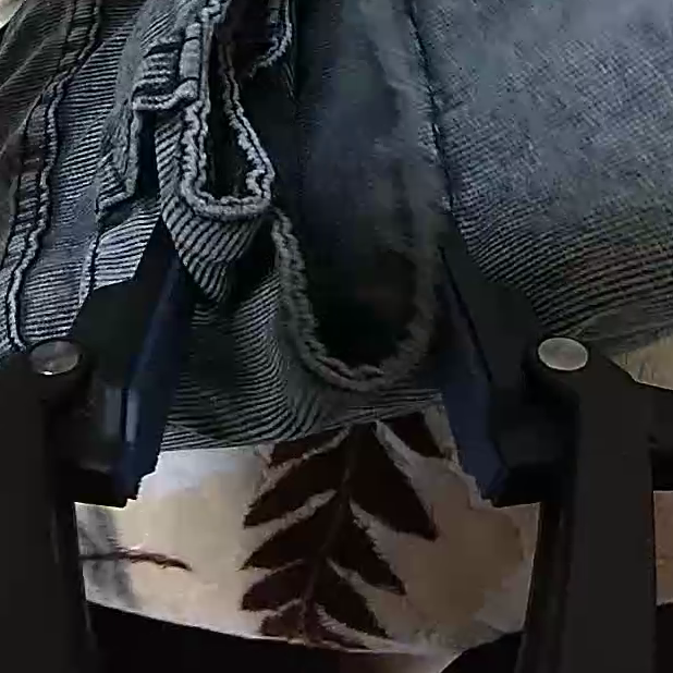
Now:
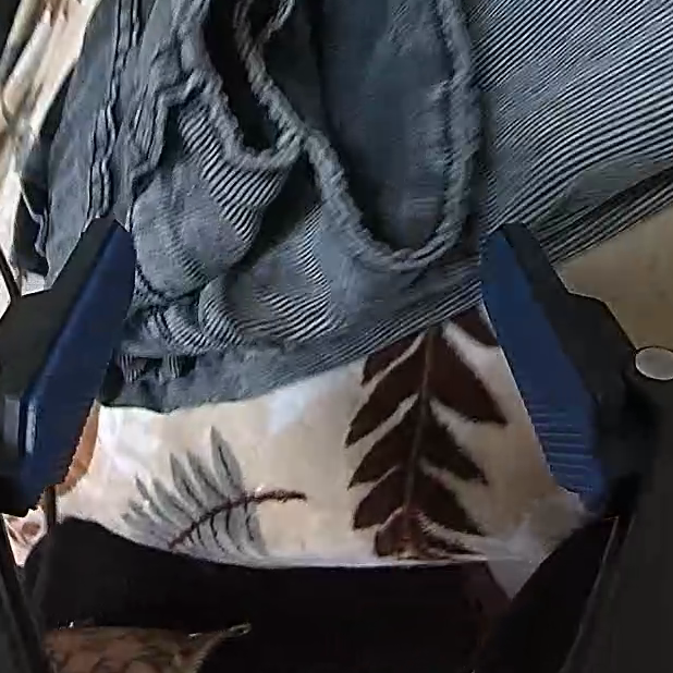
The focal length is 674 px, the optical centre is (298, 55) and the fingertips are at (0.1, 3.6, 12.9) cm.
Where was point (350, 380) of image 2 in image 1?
[256, 460]
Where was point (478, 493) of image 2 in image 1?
[391, 601]
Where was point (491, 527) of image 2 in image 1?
[399, 633]
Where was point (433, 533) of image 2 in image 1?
[332, 628]
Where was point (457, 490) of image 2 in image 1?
[367, 595]
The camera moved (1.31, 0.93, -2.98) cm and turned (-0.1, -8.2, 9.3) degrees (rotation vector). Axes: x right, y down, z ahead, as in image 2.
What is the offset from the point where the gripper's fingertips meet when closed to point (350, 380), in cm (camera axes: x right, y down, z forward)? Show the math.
In image 1: (256, 460)
Lens distortion: too large to triangulate
Depth ≈ 18.9 cm
Right of the camera ≈ 1.6 cm
Down from the camera ≈ 10.0 cm
Offset = (right, down, depth) - fingertips = (1.6, 10.0, 18.9) - (0.1, 3.6, 12.9) = (1.5, 6.4, 6.0) cm
Between the fingers? no
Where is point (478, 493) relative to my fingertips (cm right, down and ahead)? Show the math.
In image 1: (391, 601)
Lens distortion: too large to triangulate
Depth ≈ 14.3 cm
Right of the camera ≈ 4.7 cm
Down from the camera ≈ 11.4 cm
Offset = (right, down, depth) - fingertips = (4.7, 11.4, 14.3) - (0.1, 3.6, 12.9) = (4.6, 7.8, 1.4) cm
Between the fingers? no
